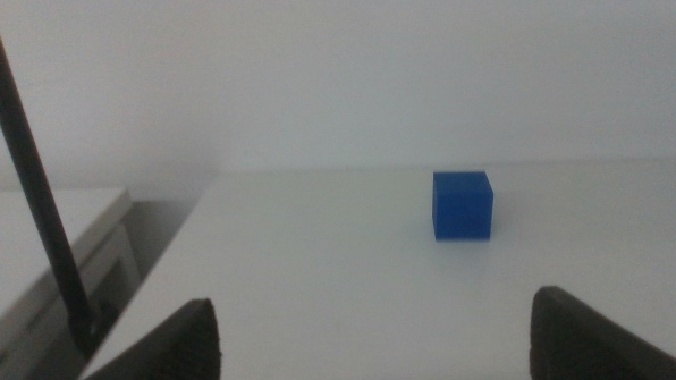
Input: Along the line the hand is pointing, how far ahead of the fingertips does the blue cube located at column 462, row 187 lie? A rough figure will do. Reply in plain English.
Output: Along the tool axis, the blue cube located at column 462, row 187 sits beyond the tool tip by 34 cm.
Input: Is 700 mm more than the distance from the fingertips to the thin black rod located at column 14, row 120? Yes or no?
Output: yes
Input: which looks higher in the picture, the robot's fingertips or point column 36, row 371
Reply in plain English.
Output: In the picture, the robot's fingertips appear higher than point column 36, row 371.
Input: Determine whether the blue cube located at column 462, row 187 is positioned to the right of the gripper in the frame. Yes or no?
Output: yes
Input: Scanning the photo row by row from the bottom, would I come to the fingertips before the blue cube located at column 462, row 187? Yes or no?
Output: Yes.
